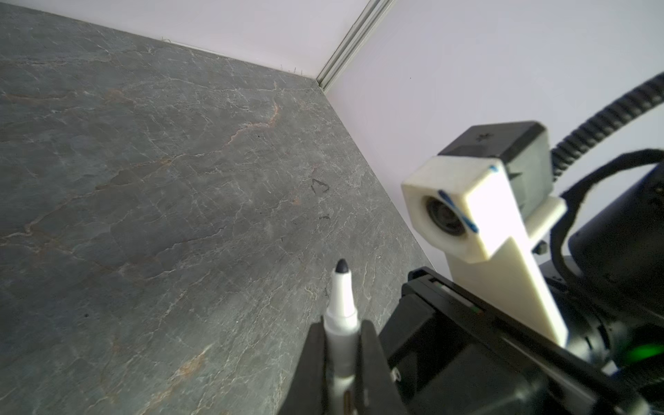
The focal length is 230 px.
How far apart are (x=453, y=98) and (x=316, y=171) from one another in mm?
381

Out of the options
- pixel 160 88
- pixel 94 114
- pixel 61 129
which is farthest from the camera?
pixel 160 88

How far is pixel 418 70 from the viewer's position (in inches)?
23.29

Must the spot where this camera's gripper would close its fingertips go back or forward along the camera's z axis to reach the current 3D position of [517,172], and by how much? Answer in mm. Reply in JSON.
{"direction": "back", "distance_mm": 19}

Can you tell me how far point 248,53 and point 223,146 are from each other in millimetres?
260

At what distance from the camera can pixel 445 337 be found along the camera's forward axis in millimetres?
118

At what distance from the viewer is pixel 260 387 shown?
0.774ft

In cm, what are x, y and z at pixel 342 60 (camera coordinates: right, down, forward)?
(1.7, -38.6, 67.0)

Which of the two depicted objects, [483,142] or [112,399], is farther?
[112,399]

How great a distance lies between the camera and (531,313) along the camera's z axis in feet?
0.32

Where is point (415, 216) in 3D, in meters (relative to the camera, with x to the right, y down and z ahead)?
(0.034, 0.005, 0.100)

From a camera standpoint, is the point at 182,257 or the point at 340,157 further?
the point at 340,157

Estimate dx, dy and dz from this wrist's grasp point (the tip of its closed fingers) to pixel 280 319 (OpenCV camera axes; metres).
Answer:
(-0.066, 0.078, 0.186)

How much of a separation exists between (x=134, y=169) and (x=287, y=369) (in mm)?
265

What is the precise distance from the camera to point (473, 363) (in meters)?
0.09

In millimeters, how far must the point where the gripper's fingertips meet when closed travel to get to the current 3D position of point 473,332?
64

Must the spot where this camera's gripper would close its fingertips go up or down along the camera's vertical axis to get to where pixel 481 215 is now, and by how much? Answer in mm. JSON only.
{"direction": "up", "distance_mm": 48}

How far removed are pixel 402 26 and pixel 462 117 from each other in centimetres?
26.4

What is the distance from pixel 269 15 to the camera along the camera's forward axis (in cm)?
45.8

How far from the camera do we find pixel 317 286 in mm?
339

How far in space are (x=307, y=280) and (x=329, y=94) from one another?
1.930ft

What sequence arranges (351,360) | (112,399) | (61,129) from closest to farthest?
1. (351,360)
2. (112,399)
3. (61,129)

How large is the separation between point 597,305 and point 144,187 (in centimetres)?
37.4

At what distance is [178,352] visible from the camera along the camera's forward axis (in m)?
0.21

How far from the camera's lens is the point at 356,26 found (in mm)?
631

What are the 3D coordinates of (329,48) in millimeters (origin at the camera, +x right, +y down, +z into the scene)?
(-18, -402, 646)
